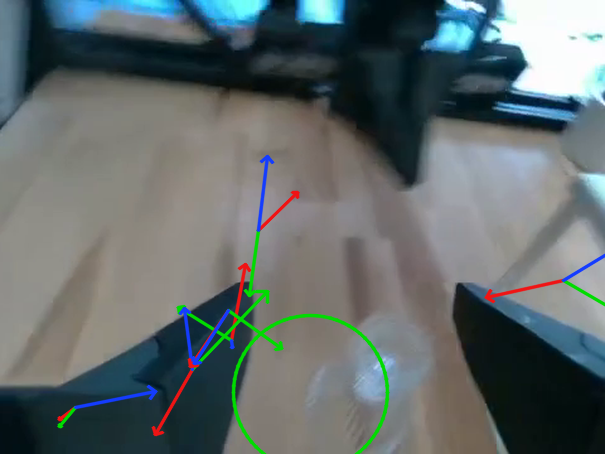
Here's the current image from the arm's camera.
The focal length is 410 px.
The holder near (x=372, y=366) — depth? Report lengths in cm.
27.6 cm.

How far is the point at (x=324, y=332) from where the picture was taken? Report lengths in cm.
28.8 cm.

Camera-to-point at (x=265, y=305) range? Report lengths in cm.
29.6 cm.

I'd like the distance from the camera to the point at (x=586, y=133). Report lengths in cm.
47.8 cm.

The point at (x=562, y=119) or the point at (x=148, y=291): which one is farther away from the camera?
The point at (x=562, y=119).

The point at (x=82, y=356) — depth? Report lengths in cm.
25.5 cm.

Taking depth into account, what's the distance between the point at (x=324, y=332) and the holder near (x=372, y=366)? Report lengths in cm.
4.0 cm.

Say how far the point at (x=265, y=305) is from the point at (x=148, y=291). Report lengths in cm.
8.3 cm.

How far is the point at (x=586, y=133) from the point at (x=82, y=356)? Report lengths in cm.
56.6 cm.

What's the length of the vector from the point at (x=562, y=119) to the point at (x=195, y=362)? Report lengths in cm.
59.0 cm.

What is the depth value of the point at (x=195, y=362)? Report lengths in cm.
6.8 cm.

